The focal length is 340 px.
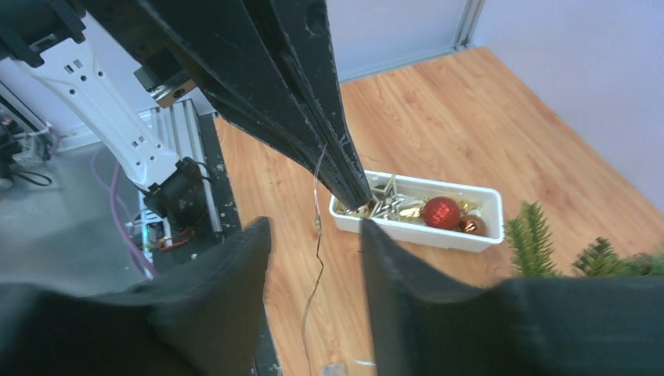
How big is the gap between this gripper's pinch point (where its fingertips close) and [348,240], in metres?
0.43

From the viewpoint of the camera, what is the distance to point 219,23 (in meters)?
0.09

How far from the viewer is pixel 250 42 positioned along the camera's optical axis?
0.304 ft

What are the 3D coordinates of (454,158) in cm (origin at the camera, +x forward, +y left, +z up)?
(66.7, -25.1, 5.5)

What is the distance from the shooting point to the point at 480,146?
2.246 feet

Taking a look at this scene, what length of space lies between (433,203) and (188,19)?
19.62 inches

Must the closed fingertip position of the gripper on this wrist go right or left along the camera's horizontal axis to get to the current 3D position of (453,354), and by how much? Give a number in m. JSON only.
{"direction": "right", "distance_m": 0.021}

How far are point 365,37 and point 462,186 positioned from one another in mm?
460

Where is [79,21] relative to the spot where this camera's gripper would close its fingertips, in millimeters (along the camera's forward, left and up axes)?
(191, 249, 186)

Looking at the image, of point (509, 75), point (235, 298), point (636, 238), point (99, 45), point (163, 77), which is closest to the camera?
point (235, 298)

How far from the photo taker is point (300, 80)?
107mm

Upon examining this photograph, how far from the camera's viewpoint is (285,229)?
0.59 m

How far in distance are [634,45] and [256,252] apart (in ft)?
2.43

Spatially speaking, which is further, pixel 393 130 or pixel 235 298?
pixel 393 130

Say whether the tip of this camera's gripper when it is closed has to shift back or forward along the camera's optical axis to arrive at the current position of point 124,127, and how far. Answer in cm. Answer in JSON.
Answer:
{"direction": "forward", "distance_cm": 25.9}

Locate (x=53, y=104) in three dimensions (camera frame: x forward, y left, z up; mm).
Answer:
(667, 552, 164)

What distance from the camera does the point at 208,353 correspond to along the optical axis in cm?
6.9

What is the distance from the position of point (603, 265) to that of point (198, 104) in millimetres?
778

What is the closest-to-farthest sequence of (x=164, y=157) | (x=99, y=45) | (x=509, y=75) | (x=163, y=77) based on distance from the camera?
(x=163, y=77) → (x=164, y=157) → (x=99, y=45) → (x=509, y=75)

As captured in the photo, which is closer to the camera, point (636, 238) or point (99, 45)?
point (636, 238)

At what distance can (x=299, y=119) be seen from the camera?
113 millimetres

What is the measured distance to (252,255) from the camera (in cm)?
10.3

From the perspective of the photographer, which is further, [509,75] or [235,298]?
[509,75]

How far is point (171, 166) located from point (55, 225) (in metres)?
0.31

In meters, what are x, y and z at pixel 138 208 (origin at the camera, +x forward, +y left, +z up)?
(0.616, 0.350, -0.042)

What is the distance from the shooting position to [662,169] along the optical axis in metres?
0.57

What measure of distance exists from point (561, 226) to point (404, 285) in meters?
0.64
